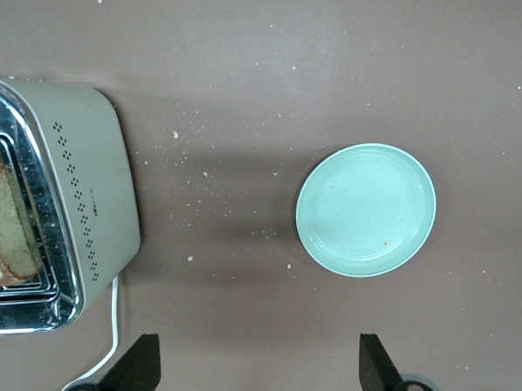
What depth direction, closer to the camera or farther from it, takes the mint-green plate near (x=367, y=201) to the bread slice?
closer
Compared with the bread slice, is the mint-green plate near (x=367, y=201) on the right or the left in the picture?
right
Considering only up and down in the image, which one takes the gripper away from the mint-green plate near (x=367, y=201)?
down
